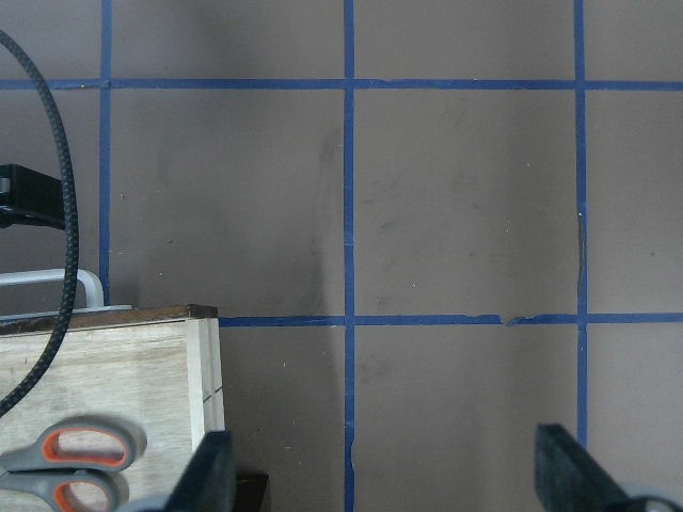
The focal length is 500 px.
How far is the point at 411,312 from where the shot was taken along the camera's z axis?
0.502 m

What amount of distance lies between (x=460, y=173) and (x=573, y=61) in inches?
6.46

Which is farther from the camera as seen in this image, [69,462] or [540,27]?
[540,27]

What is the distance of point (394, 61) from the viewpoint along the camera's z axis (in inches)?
19.66

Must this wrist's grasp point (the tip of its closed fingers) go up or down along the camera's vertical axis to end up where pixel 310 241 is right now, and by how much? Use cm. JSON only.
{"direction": "up", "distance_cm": 7.4}

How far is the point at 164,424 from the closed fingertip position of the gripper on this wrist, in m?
0.274

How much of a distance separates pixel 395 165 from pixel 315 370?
222 millimetres

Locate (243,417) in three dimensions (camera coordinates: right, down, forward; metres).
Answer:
(-0.099, 0.161, 0.498)

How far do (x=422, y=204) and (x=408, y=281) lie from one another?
79 millimetres

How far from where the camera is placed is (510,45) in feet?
1.650

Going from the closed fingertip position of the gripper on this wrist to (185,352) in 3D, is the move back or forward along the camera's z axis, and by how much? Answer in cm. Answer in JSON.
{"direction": "forward", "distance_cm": 22.3}

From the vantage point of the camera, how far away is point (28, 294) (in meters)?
0.491

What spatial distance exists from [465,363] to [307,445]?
180 mm

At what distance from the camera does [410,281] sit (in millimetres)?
502

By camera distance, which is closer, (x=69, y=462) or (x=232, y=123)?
(x=69, y=462)

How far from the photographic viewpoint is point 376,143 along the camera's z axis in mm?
500

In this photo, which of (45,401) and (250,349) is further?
(250,349)

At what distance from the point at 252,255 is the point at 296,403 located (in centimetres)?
15.6

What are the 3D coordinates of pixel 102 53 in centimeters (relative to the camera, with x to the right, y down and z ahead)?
(-23.8, -20.2, 49.0)

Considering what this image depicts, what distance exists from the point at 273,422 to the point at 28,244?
0.302 meters

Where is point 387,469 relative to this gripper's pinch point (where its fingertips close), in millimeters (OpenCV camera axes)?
(34, 158, 342)

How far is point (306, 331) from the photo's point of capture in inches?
19.66

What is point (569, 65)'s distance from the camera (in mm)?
505

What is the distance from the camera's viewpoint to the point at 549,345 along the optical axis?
0.506 meters

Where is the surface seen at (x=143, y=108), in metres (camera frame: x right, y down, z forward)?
(-0.198, -0.149, 0.492)
